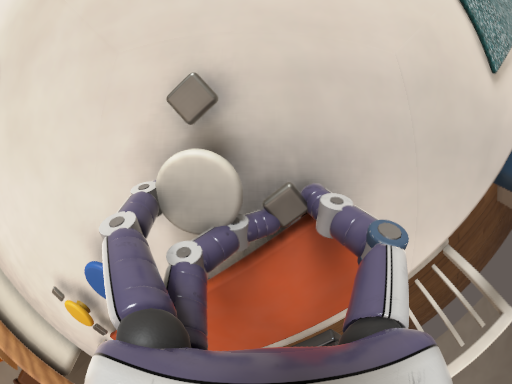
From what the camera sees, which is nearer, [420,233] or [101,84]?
[101,84]

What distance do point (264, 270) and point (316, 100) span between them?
12.1 centimetres

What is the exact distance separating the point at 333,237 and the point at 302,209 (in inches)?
1.02

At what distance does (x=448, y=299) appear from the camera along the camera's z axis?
5.122 feet

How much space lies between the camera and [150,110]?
112 millimetres

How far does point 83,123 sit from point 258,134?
0.134m

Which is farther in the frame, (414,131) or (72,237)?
(72,237)

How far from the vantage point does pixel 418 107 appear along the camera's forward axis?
4.39 inches

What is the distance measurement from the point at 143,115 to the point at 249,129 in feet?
0.230

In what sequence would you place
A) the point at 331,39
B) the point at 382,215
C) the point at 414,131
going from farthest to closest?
the point at 382,215 → the point at 414,131 → the point at 331,39

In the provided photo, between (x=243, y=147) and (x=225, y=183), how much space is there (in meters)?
0.034

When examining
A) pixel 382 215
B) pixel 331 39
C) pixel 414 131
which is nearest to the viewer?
pixel 331 39

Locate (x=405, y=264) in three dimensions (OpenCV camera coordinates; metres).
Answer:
(0.057, 0.027, 0.060)

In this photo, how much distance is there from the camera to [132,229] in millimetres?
67

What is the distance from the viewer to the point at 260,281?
0.146m

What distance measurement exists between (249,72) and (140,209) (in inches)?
3.72

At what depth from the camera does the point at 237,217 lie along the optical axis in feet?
0.373

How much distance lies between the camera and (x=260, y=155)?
12.5 cm

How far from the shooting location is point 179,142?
0.120 meters

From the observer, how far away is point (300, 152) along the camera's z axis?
12.5cm

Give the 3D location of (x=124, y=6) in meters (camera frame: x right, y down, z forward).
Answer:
(-0.093, -0.131, 0.080)

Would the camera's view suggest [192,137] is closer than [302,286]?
Yes

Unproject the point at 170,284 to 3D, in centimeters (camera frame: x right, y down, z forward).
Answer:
(-3.4, 3.7, 7.1)
